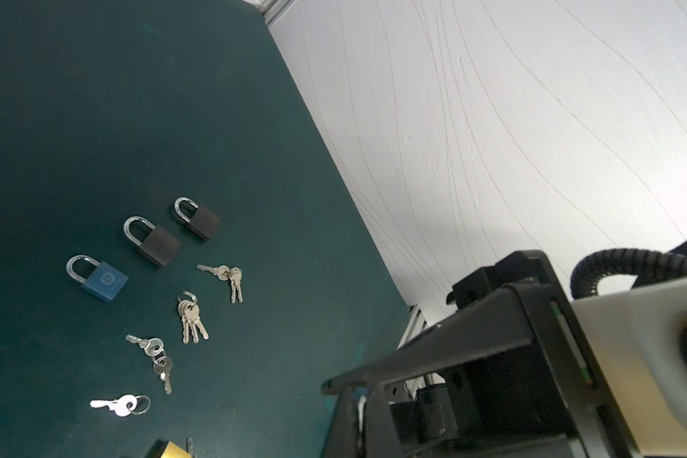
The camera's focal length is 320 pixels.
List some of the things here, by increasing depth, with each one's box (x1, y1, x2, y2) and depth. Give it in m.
1. silver key: [90, 394, 138, 417], 0.253 m
2. blue padlock: [66, 255, 128, 302], 0.266 m
3. silver key: [126, 335, 164, 358], 0.282 m
4. silver key: [153, 355, 172, 394], 0.283 m
5. black padlock: [123, 216, 180, 267], 0.314 m
6. black padlock: [173, 196, 220, 241], 0.363 m
7. silver key: [229, 267, 243, 303], 0.379 m

